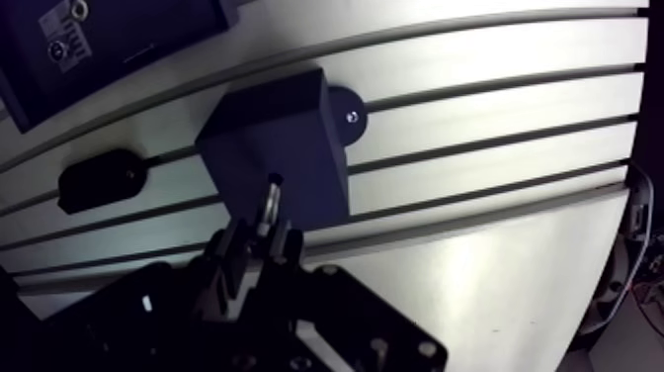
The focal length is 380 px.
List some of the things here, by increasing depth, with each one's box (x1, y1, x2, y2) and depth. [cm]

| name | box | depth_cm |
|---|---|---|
| dark blue block | [196, 69, 349, 230] | 20.1 |
| dark blue tray | [0, 0, 238, 133] | 21.6 |
| metal nut | [47, 40, 69, 63] | 21.7 |
| black plastic part | [329, 87, 368, 146] | 25.6 |
| black plastic part | [58, 149, 147, 214] | 28.6 |

